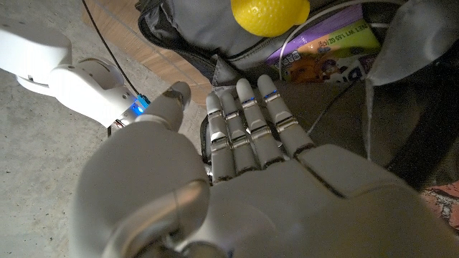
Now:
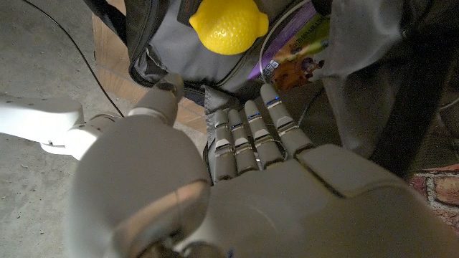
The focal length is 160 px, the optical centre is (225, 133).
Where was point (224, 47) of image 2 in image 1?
[257, 27]
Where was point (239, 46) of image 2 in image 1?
[274, 30]
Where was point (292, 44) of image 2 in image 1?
[322, 41]
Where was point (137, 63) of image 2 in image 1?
[148, 14]
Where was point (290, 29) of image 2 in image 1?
[327, 25]
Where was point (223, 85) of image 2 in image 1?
[235, 62]
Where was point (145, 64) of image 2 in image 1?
[156, 17]
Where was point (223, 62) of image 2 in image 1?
[243, 38]
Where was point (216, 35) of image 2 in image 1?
[255, 12]
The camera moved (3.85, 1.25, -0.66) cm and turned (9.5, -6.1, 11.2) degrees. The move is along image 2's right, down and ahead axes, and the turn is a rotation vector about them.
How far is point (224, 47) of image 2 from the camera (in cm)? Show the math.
In image 1: (257, 27)
Lens distortion: small, but non-square pixels can throw off triangulation
Depth by eye ~ 19.9 cm
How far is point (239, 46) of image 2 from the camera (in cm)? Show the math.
In image 1: (274, 30)
Lens distortion: small, but non-square pixels can throw off triangulation
Depth by eye ~ 19.8 cm
